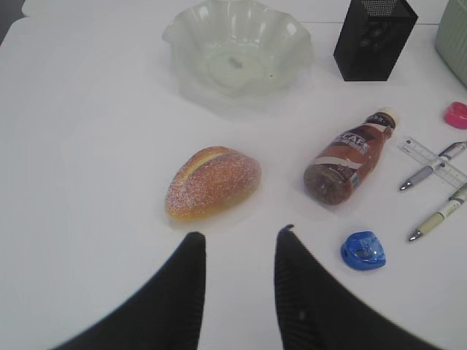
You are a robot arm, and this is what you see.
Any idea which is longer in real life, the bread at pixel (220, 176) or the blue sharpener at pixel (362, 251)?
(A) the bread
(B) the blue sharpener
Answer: (A)
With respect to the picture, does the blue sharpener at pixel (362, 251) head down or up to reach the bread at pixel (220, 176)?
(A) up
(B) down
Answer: (A)
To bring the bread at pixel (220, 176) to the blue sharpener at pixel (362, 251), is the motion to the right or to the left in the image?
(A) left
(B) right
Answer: (B)
